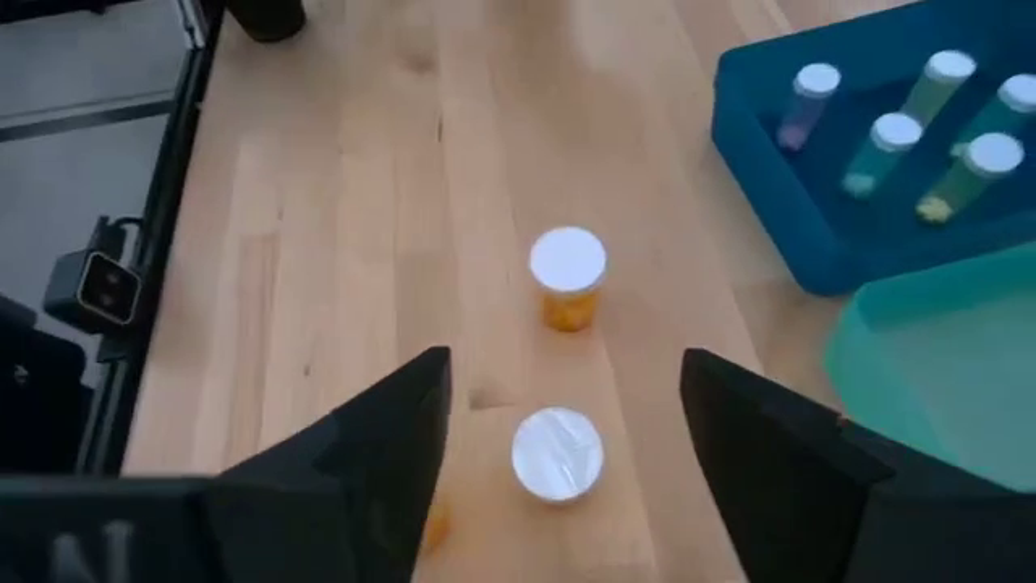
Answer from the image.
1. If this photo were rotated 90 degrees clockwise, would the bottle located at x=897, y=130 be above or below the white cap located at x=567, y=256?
below
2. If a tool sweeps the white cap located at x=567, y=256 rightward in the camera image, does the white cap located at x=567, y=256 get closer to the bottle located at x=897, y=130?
yes
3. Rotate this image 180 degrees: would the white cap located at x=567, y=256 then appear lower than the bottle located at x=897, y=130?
no
